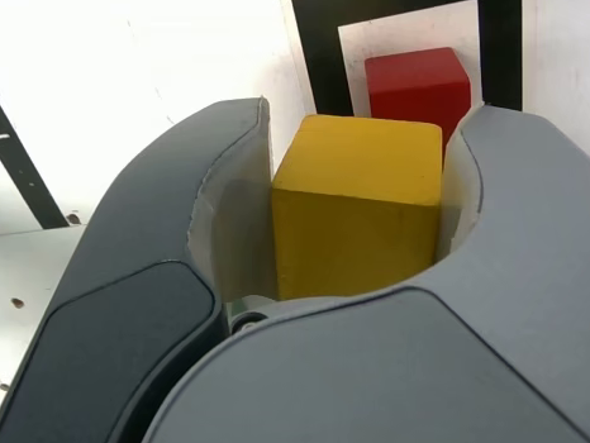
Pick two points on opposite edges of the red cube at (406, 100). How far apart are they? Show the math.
Physical size: about 4.0 cm
Edges: (370, 106), (470, 92)
Size in the image = sqrt((470 - 370)^2 + (106 - 92)^2) = 101 px
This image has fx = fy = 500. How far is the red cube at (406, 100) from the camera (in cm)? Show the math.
Depth = focal length * physical size / size in the image = 500 * 4.0 / 101 = 19.8 cm
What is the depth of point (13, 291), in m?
0.352
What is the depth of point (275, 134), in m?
0.261
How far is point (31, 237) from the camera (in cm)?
32.2
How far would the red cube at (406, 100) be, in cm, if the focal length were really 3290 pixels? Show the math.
Depth = focal length * physical size / size in the image = 3290 * 4.0 / 101 = 130.3 cm
